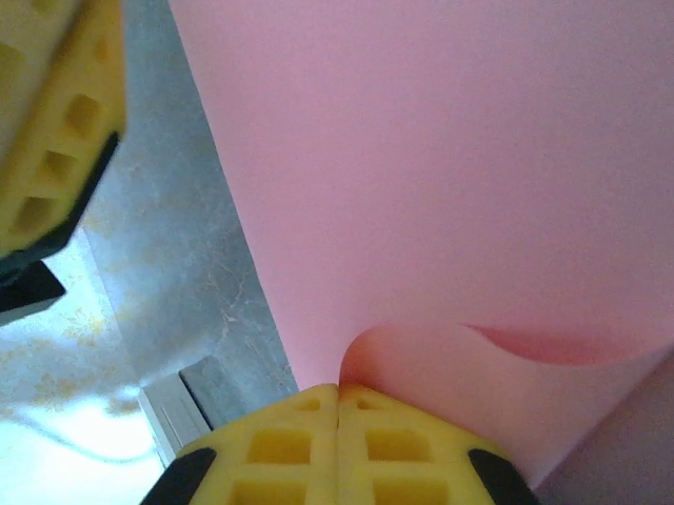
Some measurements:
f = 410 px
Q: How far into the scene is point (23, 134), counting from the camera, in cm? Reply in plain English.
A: It's roughly 7.7 centimetres from the lens.
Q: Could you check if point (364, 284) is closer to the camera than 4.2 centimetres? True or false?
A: false
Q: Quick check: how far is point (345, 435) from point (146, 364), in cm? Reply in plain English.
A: Roughly 40.5 centimetres in a straight line.
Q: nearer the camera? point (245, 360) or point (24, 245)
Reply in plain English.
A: Point (24, 245) sits closer.
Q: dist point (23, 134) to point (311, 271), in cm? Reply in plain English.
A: 6.2 centimetres or so.
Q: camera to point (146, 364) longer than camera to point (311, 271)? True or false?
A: true
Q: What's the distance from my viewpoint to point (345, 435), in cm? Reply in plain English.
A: Approximately 6.7 centimetres.
